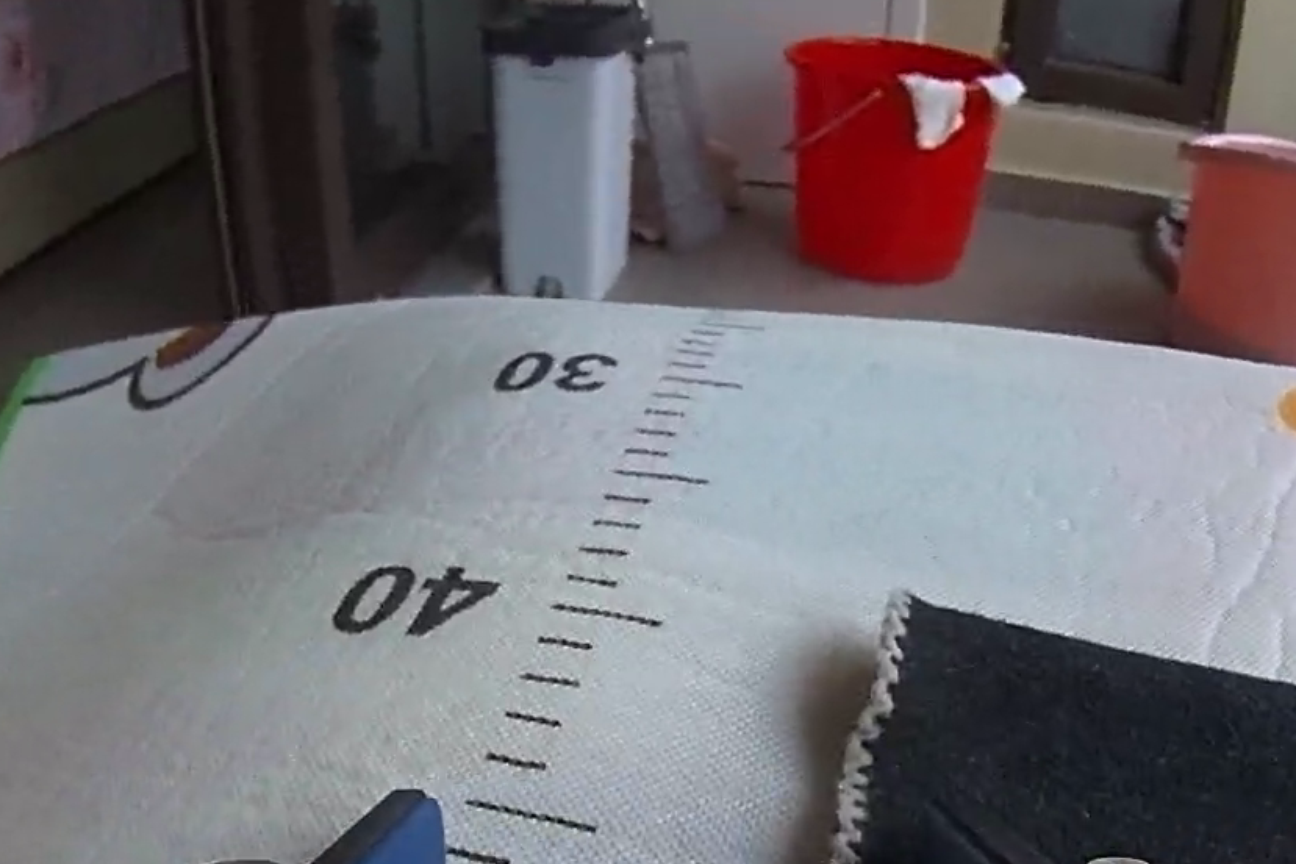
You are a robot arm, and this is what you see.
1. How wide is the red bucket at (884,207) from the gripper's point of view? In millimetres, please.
281 mm.
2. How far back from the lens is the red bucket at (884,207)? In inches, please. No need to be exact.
65 in.
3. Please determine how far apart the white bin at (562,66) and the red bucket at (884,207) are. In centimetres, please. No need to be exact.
51 cm.
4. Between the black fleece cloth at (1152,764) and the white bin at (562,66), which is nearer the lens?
The black fleece cloth.
